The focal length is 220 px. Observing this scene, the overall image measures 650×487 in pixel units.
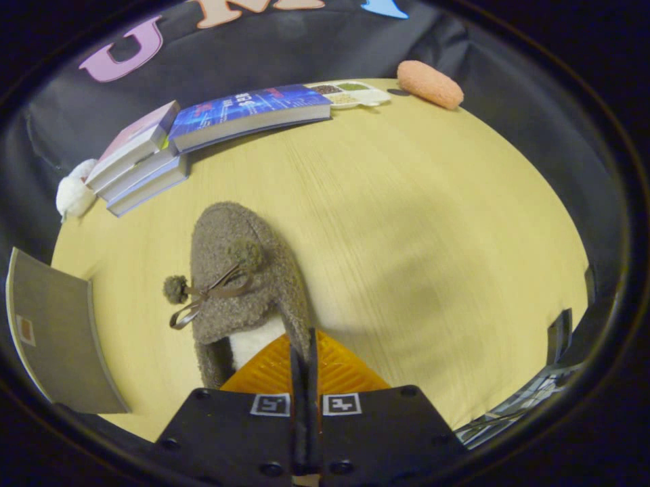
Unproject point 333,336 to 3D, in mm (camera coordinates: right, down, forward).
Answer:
(9, 97, 186)

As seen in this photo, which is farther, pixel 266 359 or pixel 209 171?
pixel 209 171

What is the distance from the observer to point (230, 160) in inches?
12.29

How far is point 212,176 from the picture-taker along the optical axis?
0.297 metres

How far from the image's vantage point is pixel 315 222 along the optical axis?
247mm

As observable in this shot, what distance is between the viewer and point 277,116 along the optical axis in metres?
0.309

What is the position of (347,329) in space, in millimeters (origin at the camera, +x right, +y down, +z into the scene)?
(21, 90, 189)

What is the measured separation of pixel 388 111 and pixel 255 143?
0.951 ft

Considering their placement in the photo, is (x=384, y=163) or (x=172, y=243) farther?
(x=384, y=163)

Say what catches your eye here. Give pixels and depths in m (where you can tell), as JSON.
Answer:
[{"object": "fuzzy brown slipper", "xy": [237, 270]}, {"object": "blue book", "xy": [251, 112], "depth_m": 0.290}, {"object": "wooden table", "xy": [423, 223], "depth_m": 0.244}, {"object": "small compartment tray", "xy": [352, 93], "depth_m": 0.400}, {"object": "flat grey panel", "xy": [57, 331]}, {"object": "white plush", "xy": [73, 193]}]

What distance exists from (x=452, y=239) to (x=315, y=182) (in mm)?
188

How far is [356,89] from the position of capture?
416 mm

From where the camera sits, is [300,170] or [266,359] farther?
[300,170]

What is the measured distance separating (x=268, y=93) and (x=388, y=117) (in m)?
0.255

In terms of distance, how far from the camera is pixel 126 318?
0.625 ft

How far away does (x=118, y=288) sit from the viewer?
0.698ft

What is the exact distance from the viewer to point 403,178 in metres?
0.279

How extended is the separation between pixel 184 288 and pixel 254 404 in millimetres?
116
